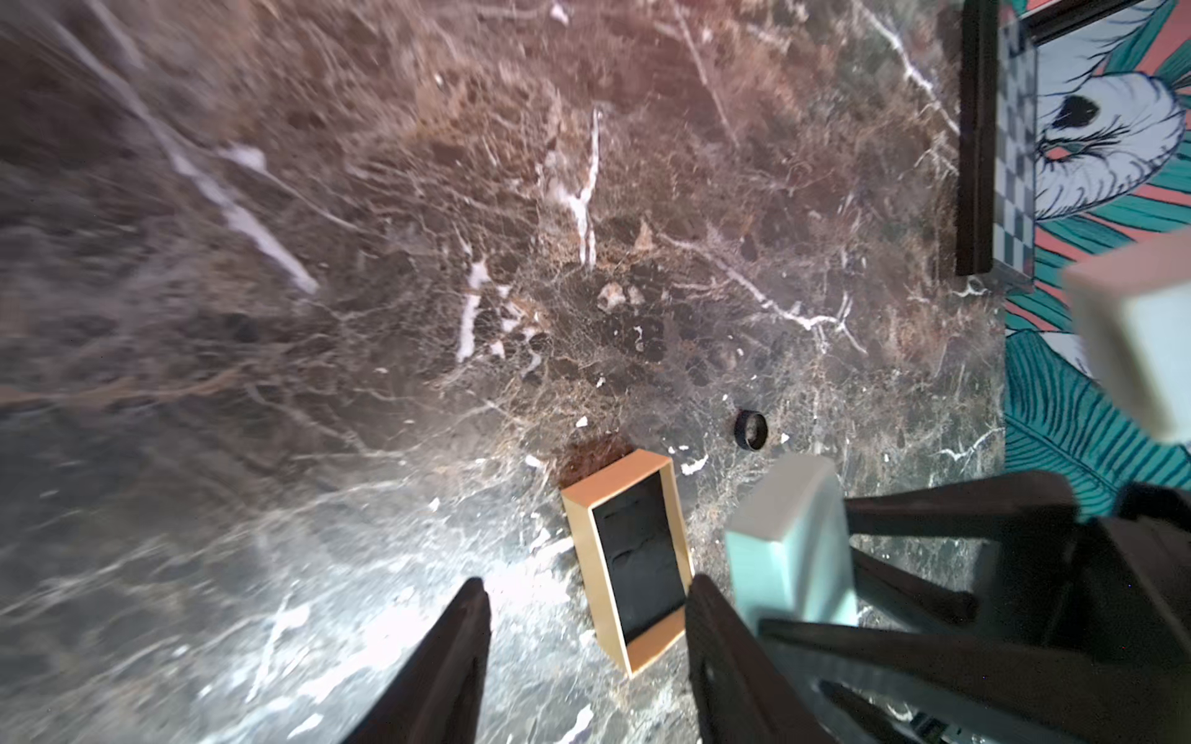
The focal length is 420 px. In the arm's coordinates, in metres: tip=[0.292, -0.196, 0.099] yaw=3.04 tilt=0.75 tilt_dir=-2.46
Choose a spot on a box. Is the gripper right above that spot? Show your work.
Box: pixel (622, 507)
Where the gripper would land: (466, 503)
Error right in the image ~ 0.067 m
Error up in the image ~ -0.008 m
Image right, in the arm's axes = (cos(yaw), sin(yaw)) = (cos(3.04), sin(3.04)) = (-0.995, 0.101)
Image up, in the arm's axes = (-sin(yaw), cos(yaw)) = (-0.101, -0.995)
Move = error right * image right + error up * image up = 0.067 * (-0.995, 0.101) + (-0.008) * (-0.101, -0.995) = (-0.066, 0.015) m
Goal = tip + move = (0.292, -0.196) + (-0.066, 0.015) = (0.226, -0.181) m
Distance to move = sqrt((-0.066)**2 + 0.015**2) = 0.068 m
Lined up (within 0.02 m)? 0.068 >= 0.02, so no
